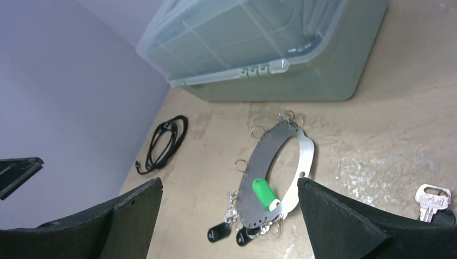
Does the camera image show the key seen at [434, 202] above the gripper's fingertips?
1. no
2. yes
1.
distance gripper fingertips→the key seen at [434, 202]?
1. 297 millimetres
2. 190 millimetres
2.
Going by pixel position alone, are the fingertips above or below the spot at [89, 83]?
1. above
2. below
2.
